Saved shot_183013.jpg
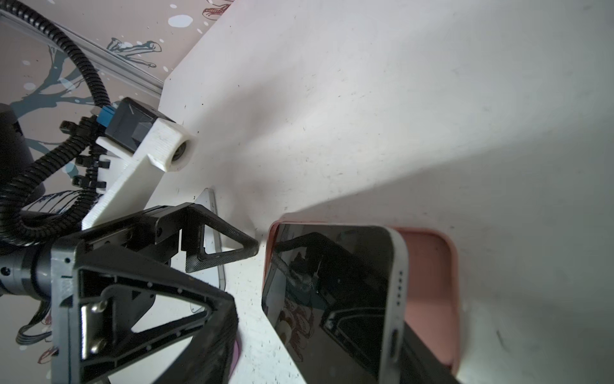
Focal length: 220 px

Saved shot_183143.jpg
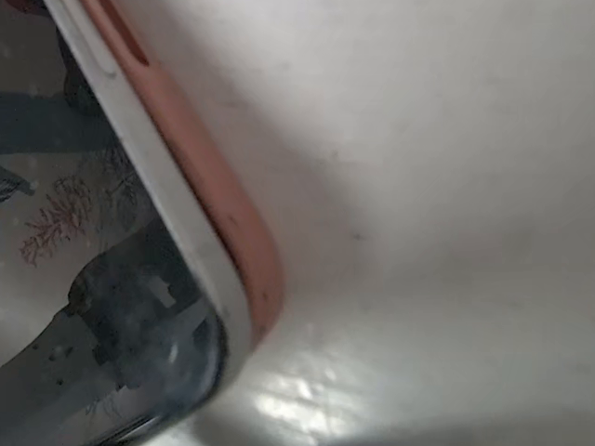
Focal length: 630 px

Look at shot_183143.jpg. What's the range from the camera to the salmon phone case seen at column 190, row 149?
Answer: 87 mm
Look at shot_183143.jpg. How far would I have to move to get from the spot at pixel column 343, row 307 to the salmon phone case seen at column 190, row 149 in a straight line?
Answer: 30 mm
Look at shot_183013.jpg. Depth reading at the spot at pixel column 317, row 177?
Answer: 194 mm
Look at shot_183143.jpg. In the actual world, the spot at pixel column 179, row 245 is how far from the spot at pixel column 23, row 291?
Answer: 34 mm
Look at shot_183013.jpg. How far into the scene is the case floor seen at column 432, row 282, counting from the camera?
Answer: 125 mm
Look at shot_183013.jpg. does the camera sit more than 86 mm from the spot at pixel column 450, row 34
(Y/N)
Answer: Y
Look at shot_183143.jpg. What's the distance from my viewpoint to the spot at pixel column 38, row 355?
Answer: 98 mm
